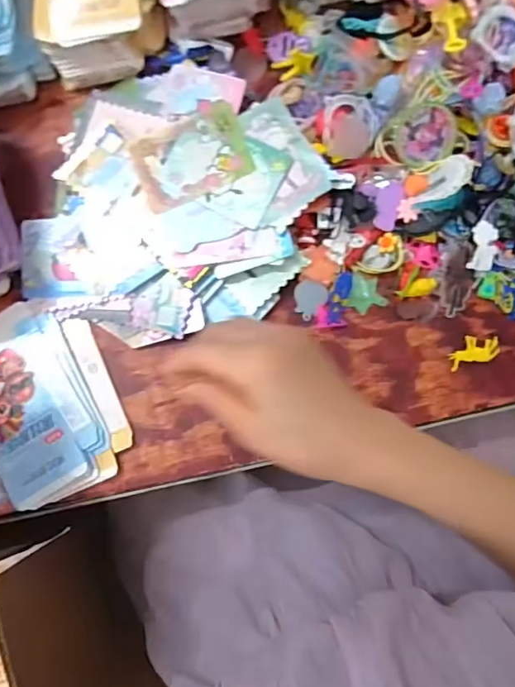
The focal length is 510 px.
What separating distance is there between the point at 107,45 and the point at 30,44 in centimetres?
6.2

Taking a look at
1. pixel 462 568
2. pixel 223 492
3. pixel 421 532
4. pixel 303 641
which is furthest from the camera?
pixel 223 492

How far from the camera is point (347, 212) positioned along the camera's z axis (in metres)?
0.403

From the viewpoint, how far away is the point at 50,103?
448mm

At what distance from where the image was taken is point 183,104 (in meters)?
0.420

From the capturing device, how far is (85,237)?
0.414 metres

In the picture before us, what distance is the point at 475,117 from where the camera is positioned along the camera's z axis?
40.2 cm

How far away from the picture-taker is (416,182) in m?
0.403

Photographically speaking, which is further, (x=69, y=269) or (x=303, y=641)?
(x=69, y=269)

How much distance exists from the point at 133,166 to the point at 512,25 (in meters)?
0.293

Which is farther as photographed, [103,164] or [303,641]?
[103,164]

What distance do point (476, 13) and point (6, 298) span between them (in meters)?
0.415

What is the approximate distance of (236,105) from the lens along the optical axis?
413mm

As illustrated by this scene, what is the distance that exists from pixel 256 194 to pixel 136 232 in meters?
0.097

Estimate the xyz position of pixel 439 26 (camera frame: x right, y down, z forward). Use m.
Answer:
(0.134, -0.229, 0.394)

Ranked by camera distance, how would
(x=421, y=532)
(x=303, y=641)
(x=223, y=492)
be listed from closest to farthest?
(x=303, y=641), (x=421, y=532), (x=223, y=492)

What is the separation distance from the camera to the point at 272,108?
1.351 feet

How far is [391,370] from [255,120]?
22.1 centimetres

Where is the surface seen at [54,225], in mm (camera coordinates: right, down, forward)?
(-164, -93, 424)

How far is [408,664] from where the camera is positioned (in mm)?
224

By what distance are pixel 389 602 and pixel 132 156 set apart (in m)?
0.363

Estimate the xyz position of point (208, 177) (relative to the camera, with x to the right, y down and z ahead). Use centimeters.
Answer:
(-3.7, -12.4, 40.3)
